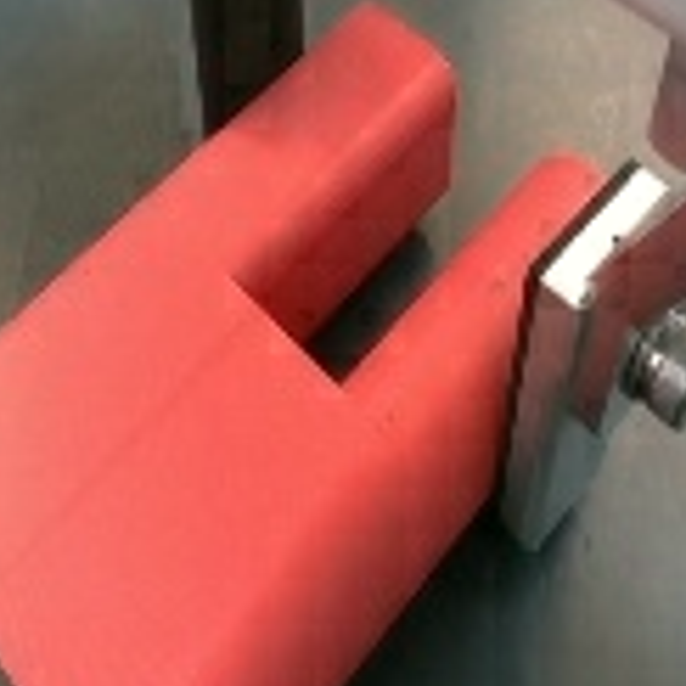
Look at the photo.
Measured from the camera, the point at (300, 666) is 11.2 centimetres away.
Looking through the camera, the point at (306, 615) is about 11.2 centimetres away.
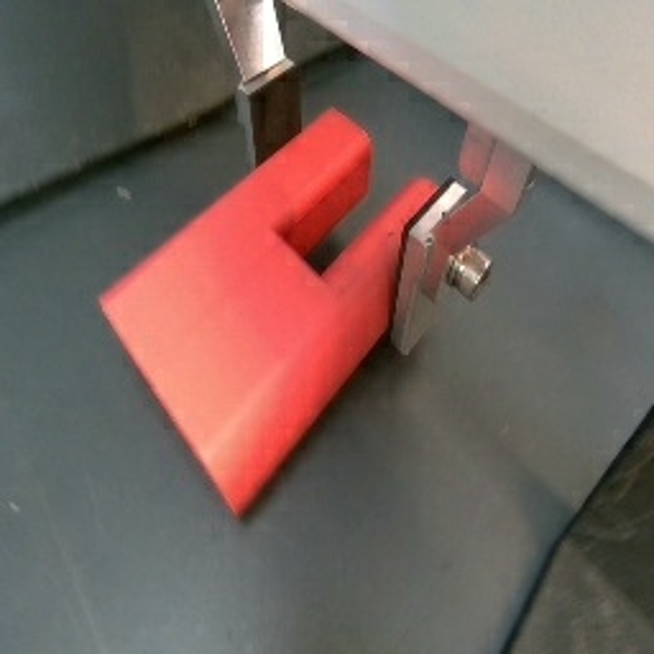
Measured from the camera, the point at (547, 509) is 11.8 centimetres away.
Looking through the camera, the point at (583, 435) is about 13.0 centimetres away.
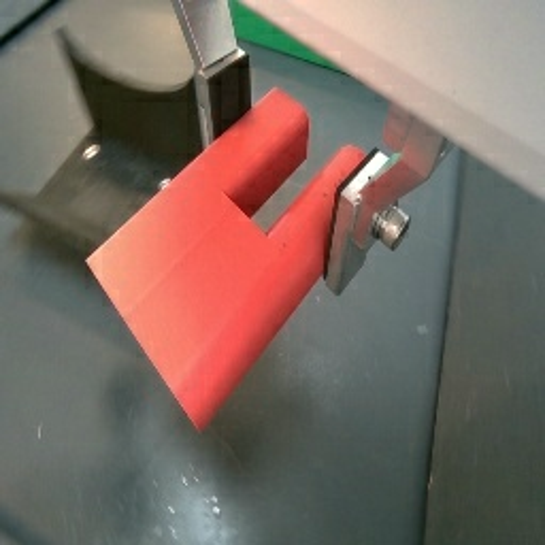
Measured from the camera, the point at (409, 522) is 18.5 centimetres away.
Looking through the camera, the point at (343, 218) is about 11.3 centimetres away.
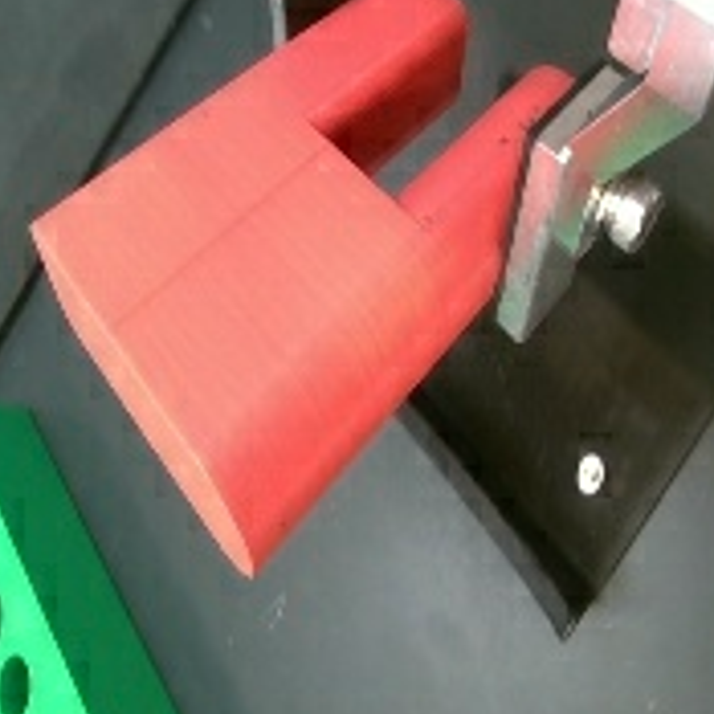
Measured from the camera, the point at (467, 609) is 27.1 centimetres away.
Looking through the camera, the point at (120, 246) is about 11.8 centimetres away.
